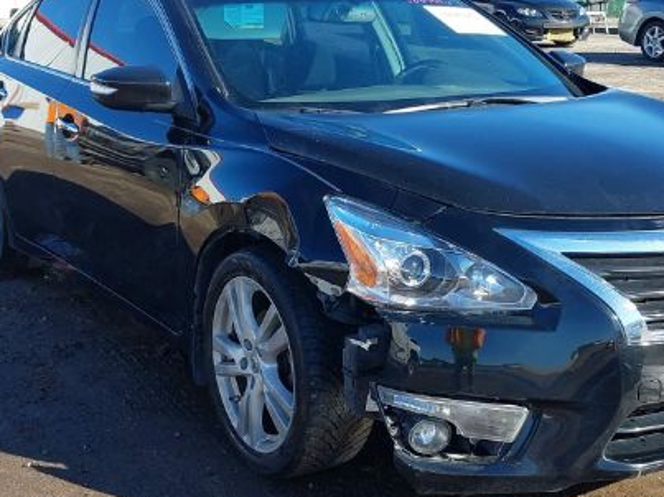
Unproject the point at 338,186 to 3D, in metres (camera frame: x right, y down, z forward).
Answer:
(0.02, -0.18, 3.21)

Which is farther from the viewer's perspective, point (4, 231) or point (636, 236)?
point (4, 231)

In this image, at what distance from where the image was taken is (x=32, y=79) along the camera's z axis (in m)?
5.25

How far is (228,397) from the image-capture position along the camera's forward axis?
12.3 ft

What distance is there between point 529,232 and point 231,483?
1358 millimetres

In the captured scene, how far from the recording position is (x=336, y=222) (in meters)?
3.12

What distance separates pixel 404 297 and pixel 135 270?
5.28 feet

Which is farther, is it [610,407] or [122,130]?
[122,130]

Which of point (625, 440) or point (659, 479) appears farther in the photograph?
point (659, 479)

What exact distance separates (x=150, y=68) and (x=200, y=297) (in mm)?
832

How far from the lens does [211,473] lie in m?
3.69

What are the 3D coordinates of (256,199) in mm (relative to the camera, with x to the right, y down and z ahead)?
(-233, -150, 3442)

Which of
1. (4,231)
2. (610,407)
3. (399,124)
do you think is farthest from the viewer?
(4,231)

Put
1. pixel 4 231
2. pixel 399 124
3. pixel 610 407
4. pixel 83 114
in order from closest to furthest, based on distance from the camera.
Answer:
1. pixel 610 407
2. pixel 399 124
3. pixel 83 114
4. pixel 4 231

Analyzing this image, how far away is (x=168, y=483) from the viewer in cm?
363

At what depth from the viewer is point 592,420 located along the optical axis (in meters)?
2.87

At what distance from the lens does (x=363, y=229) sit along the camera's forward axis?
3.07 meters

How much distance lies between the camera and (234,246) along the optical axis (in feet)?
11.9

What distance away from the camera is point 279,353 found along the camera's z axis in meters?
3.44

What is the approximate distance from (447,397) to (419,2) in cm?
230

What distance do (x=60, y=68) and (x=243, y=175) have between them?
1.85 m

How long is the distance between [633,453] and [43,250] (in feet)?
10.4

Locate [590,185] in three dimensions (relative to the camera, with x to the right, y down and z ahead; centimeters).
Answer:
(74, -18, 314)
